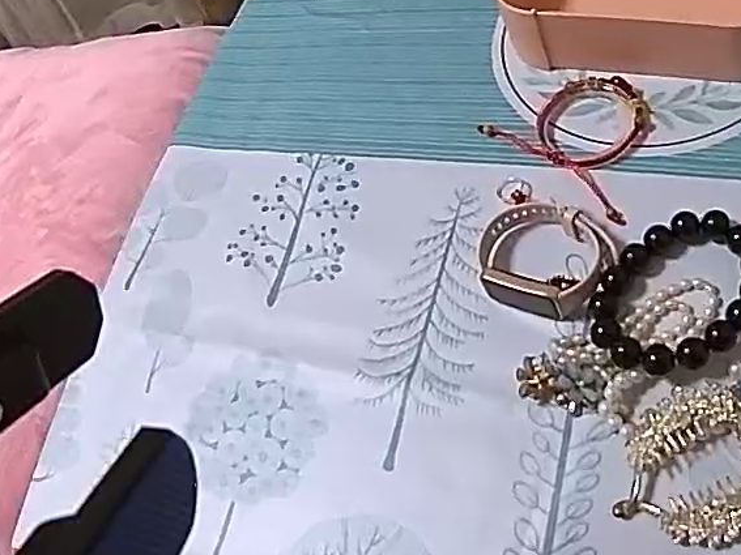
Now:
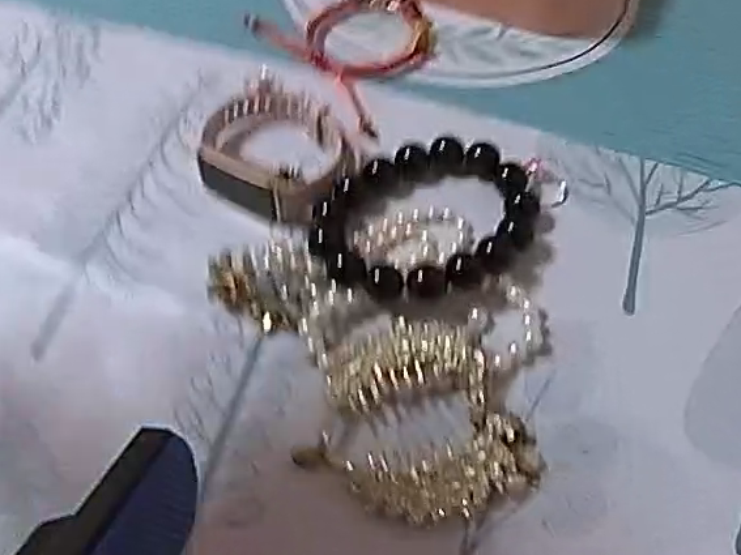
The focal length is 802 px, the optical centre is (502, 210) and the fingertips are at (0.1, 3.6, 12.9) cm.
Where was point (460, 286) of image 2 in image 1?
[719, 349]
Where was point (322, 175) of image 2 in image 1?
[589, 274]
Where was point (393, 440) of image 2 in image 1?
[687, 483]
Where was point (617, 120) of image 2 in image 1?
out of view
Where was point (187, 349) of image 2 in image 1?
[512, 439]
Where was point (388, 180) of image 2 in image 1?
[642, 262]
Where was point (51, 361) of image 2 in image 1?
[400, 469]
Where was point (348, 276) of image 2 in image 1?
[629, 358]
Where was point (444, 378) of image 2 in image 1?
[719, 426]
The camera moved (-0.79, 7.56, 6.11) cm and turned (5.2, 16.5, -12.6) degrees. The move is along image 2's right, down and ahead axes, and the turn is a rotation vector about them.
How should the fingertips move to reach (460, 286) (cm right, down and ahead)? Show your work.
Match in image 1: (719, 349)
Lens distortion: small
Corrected for the turn = (719, 349) rotated by (-5.2, -16.5, 12.6) degrees = (444, 439)
Shift in y = 439 - 286 = 153 px
Pixels from centre = 439 - 210 = 229 px
Depth = (focal length × move down - pixels from centre × move ahead) / shift = (802 × 7.56 - 229 × 6.11) / 153 = (6063.12 - 1399.19) / 153 = 4663.93 / 153 = 30.5 cm
Right of the camera = (x - centre x) × depth / focal length = (460 - 502) × 30.5 / 802 = -1.6 cm
Down from the camera = (y - centre y) × depth / focal length = (286 - 210) × 30.5 / 802 = 2.9 cm
Offset = (right, down, depth) - fingertips = (-1.6, 2.9, 30.5) - (0.1, 3.6, 12.9) = (-1.7, -0.7, 17.6) cm
If I closed now, would that point be between the fingertips? no
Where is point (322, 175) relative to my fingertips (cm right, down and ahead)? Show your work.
Match in image 1: (589, 274)
Lens distortion: small
Corrected for the turn = (589, 274) rotated by (-5.2, -16.5, 12.6) degrees = (333, 341)
Shift in y = 341 - 175 = 166 px
Pixels from centre = 341 - 210 = 131 px
Depth = (focal length × move down - pixels from centre × move ahead) / shift = (802 × 7.56 - 131 × 6.11) / 166 = (6063.12 - 800.41) / 166 = 5262.71 / 166 = 31.7 cm
Right of the camera ≈ -7.3 cm
Down from the camera ≈ -1.4 cm
Offset = (right, down, depth) - fingertips = (-7.3, -1.4, 31.7) - (0.1, 3.6, 12.9) = (-7.4, -5.0, 18.8) cm
If I closed now, would that point be between the fingertips? no
